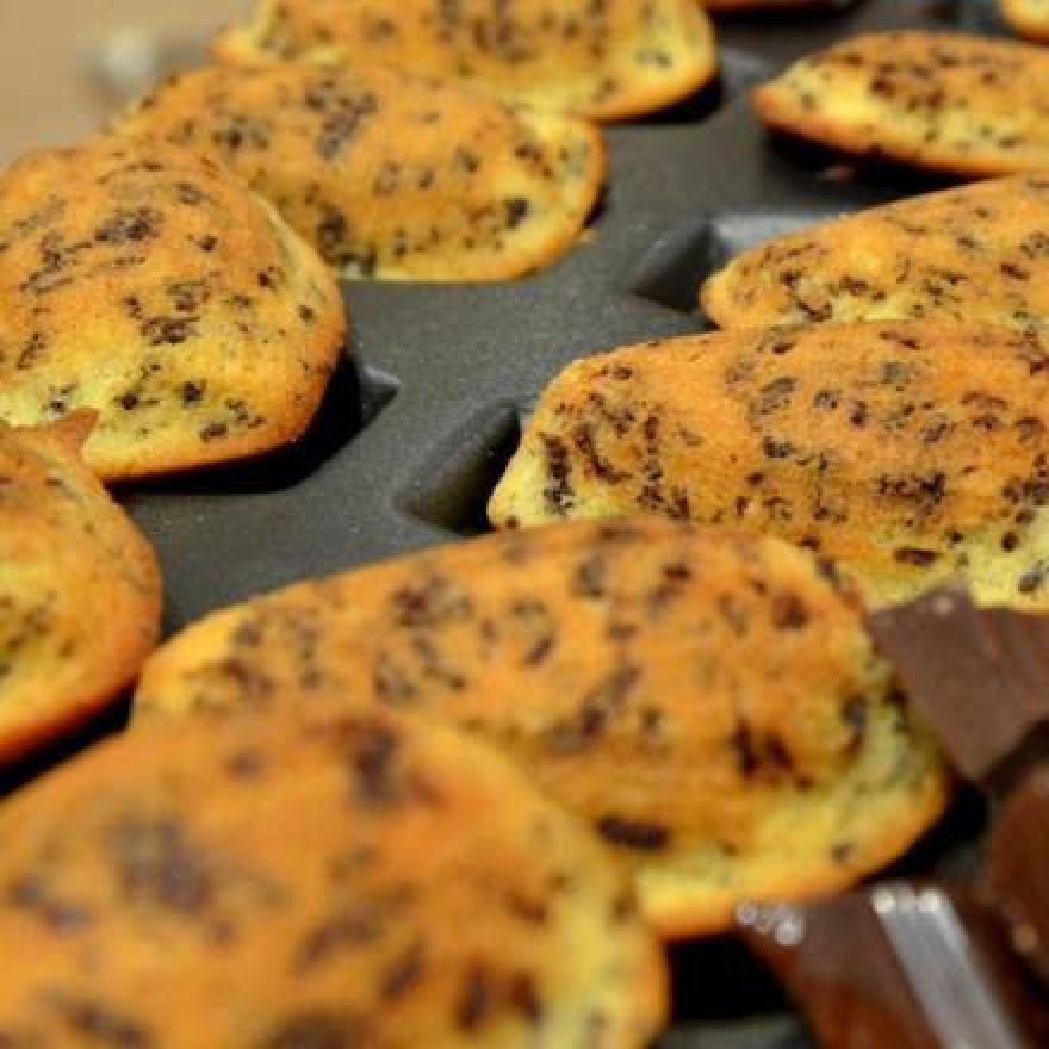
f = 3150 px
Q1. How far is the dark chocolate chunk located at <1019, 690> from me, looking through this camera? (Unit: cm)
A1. 26.3 centimeters

